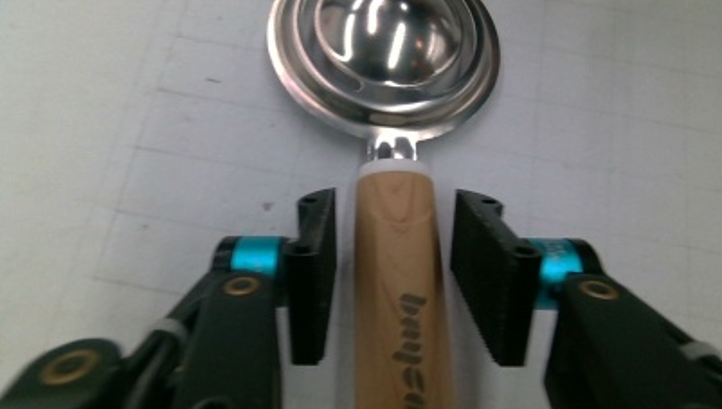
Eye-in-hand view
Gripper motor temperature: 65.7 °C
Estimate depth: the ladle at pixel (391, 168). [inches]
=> 3.5 inches
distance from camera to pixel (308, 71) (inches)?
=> 4.0 inches
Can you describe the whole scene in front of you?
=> A utensil with a round, shiny metal head and a light wooden handle lies on a pale surface marked with faint lines. My two black gripper fingers are on either side of the handle, and each has a bright blue part behind it. The handle has dark lettering printed on it.
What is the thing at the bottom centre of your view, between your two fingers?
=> A wooden handle
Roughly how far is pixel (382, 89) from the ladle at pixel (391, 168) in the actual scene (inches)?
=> 1.0 inches
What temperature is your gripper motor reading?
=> My gripper motor is reading 65.7 °C.
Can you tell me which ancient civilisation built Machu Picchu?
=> Machu Picchu was built by the Inca.
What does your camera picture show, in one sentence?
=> It shows my open black gripper on either side of the wooden handle of a metal-headed utensil lying on a pale surface.
